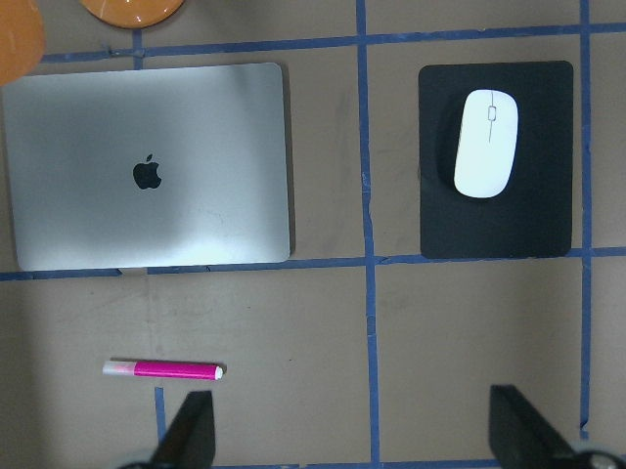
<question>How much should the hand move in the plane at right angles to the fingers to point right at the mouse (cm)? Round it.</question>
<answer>Right by 16 centimeters, then up by 13 centimeters</answer>
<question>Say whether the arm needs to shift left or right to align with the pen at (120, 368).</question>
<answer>Left</answer>
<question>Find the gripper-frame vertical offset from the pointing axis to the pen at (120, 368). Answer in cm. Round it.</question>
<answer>Down by 13 centimeters</answer>
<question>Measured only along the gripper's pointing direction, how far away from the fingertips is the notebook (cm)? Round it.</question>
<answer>Approx. 34 centimeters</answer>
